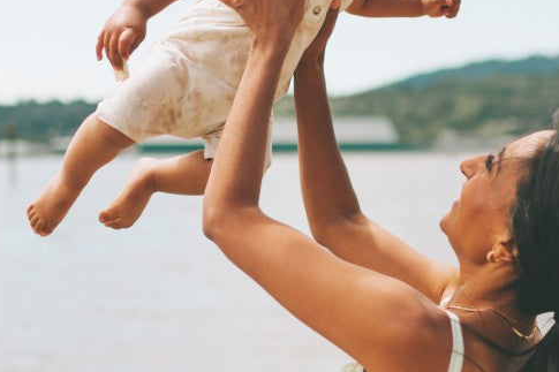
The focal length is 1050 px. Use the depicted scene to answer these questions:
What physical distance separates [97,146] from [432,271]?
84 cm

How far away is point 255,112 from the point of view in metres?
1.97

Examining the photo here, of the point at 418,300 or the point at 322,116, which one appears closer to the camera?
the point at 418,300

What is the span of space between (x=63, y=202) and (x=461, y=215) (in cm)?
105

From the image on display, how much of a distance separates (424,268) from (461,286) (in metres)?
0.29

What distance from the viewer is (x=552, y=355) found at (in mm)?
2037

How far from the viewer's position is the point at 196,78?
2.48 meters

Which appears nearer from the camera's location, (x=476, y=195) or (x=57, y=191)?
(x=476, y=195)

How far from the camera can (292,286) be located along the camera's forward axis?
192cm

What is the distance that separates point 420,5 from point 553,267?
1.08 meters

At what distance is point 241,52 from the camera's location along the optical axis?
2486mm

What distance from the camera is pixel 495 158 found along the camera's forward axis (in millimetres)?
2066

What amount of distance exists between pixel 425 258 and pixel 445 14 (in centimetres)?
74

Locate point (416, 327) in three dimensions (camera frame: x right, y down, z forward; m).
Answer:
(0.24, 0.25, 1.87)

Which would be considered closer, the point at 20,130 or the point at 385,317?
the point at 385,317

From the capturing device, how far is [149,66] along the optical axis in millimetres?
2472

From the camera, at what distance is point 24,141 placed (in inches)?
2312

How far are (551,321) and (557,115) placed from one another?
475 mm

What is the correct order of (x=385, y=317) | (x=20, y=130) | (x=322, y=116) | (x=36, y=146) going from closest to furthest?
(x=385, y=317) → (x=322, y=116) → (x=20, y=130) → (x=36, y=146)

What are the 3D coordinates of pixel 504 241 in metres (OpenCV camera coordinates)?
(0.44, 0.11, 2.04)

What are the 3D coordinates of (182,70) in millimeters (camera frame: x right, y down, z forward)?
(-228, -272, 2472)

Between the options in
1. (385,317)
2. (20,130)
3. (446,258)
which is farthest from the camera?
(20,130)

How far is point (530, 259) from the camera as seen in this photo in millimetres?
2014
